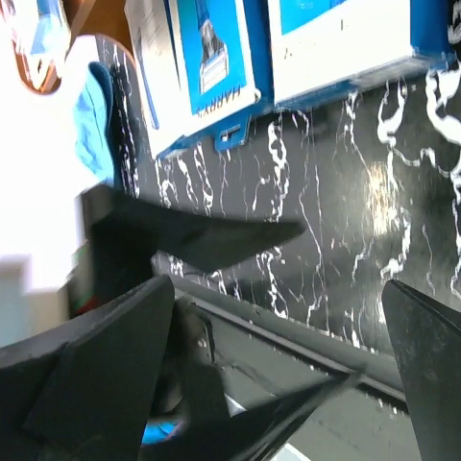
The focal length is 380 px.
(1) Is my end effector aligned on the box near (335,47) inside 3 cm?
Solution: No
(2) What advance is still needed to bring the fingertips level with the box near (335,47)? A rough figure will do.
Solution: Depth-wise, along the approach, the box near (335,47) lies in front of the fingers by 5 in.
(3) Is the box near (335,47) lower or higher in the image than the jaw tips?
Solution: The box near (335,47) is higher in the image.
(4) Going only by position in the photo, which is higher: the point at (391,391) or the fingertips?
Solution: The fingertips are higher in the photo.
